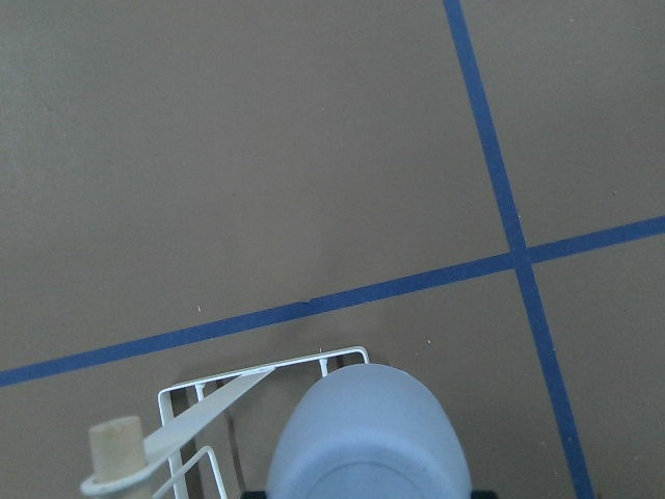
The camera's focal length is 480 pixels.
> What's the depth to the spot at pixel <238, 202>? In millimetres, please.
The depth is 315 millimetres.
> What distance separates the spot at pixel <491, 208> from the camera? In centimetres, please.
Estimated at 29.6 centimetres.
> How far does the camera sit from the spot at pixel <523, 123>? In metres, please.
The camera is 0.297 metres from the spot at pixel <523, 123>.
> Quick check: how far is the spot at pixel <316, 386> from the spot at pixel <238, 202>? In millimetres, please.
Roughly 163 millimetres.
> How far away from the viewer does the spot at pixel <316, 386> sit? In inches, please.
Approximately 7.4 inches.
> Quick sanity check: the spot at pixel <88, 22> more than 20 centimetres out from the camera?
yes
